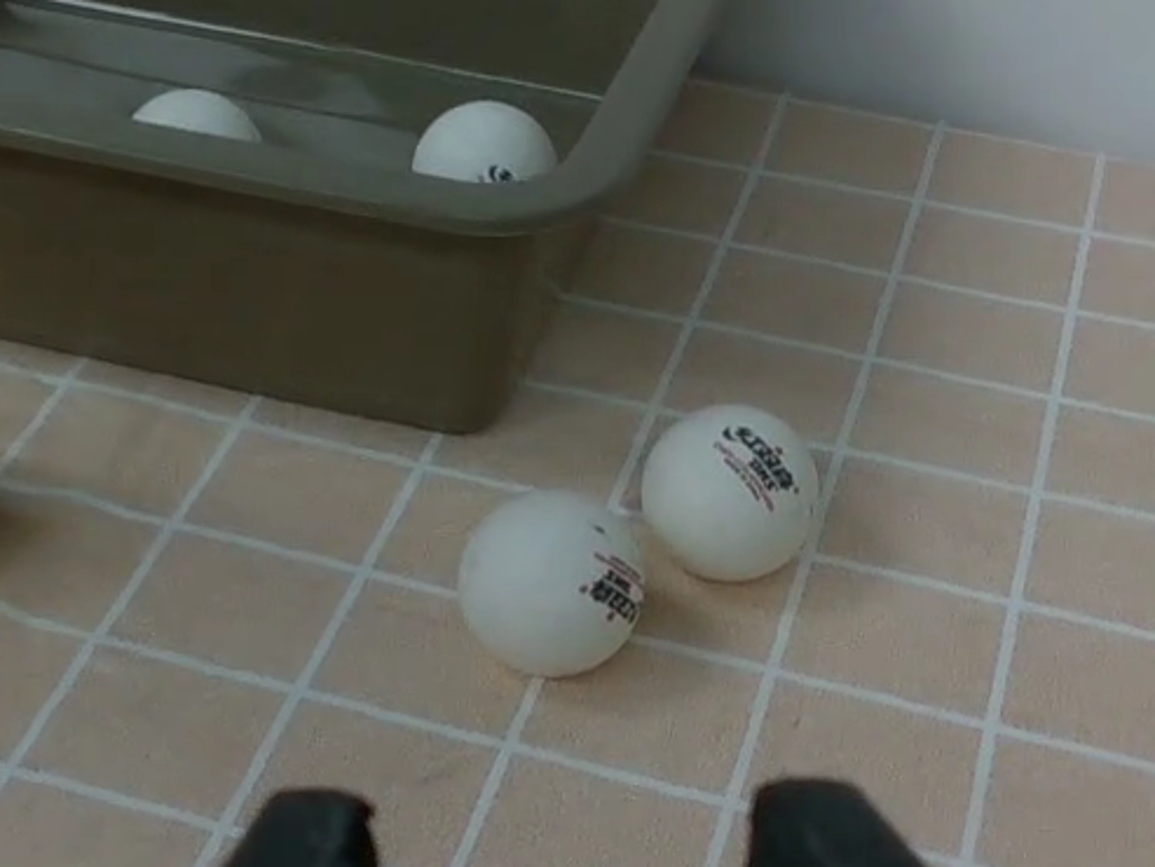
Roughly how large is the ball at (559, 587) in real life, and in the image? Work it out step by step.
Real span ≈ 3.9 cm
Edges: (468, 547), (635, 621)
Span in pixels = √((635 - 468)² + (621 - 547)²) = 183 px
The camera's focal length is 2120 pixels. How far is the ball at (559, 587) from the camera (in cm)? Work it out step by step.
Depth = focal length · real span / span in pixels = 2120 · 3.9 / 183 = 45.2 cm
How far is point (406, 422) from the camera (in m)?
0.531
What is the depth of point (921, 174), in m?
0.630
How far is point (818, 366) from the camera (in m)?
0.556
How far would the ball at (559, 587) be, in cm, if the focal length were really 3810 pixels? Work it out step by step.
Depth = focal length · real span / span in pixels = 3810 · 3.9 / 183 = 81.2 cm
